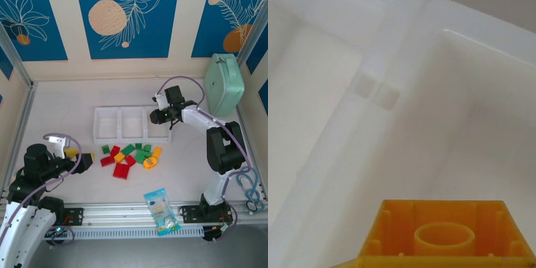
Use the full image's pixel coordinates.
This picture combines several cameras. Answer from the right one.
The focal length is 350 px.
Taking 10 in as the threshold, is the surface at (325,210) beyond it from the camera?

No

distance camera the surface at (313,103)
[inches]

8.2

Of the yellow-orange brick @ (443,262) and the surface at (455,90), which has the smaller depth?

yellow-orange brick @ (443,262)

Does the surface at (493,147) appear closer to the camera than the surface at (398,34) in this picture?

No

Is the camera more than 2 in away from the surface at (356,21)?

Yes

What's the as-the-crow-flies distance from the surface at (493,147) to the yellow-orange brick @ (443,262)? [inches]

4.5

